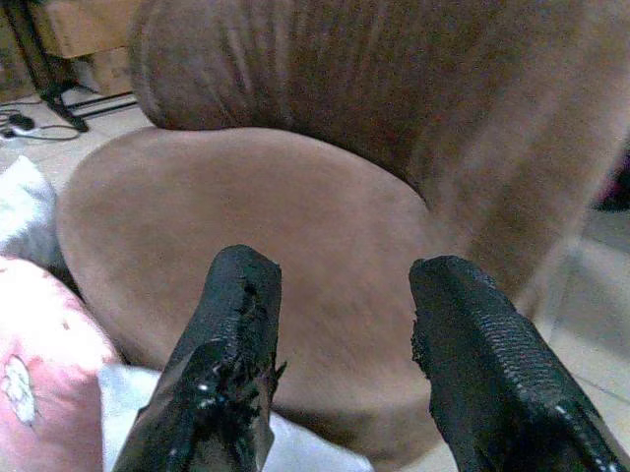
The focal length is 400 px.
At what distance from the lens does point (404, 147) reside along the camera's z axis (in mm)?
653

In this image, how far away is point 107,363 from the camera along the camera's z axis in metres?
0.417

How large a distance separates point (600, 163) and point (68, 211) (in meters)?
0.647

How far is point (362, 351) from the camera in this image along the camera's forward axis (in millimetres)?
400

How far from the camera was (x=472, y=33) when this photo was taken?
539 millimetres

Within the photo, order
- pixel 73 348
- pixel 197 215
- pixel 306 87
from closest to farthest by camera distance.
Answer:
pixel 73 348 < pixel 197 215 < pixel 306 87

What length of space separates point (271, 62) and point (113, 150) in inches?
12.94

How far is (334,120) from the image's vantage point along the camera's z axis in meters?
0.737

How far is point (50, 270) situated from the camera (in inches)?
22.84

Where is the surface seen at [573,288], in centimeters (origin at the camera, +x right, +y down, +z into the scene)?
(62.4, 13.6, 96.2)

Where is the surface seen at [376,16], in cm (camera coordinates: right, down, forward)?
(10.0, -35.2, 64.7)

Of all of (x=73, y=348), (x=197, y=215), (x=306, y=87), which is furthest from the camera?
(x=306, y=87)

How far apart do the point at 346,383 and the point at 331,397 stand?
0.019 metres

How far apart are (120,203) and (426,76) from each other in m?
0.479

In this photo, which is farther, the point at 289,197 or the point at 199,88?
the point at 199,88

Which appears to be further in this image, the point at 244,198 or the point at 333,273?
the point at 244,198

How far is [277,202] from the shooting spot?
21.96 inches

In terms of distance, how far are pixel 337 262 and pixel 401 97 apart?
0.314 m

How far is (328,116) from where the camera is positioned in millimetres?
742

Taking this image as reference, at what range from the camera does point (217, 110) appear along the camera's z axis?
78.8cm

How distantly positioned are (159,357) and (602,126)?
1.552 feet

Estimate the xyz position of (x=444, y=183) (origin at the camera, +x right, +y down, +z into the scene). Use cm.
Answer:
(16.1, -6.1, 49.7)
